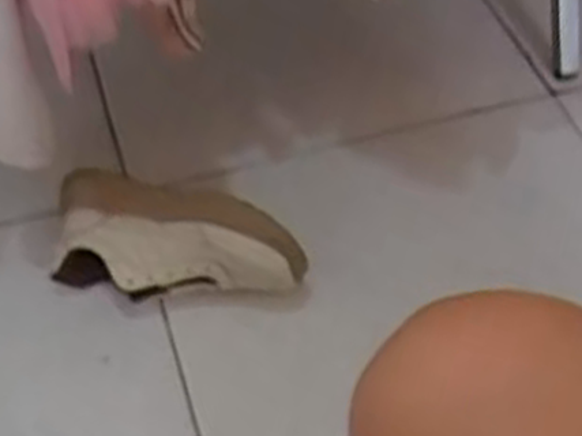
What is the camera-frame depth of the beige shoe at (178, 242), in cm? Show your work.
Edge pixels: (62, 224), (307, 269)
Real span across the line of sight ≈ 23.6 cm
Span in the image = √((307 - 62)² + (269 - 224)²) = 249 px
Focal length ≈ 1080 px
Distance from the camera = focal length · real span / span in the image = 1080 · 23.6 / 249 = 102.4 cm
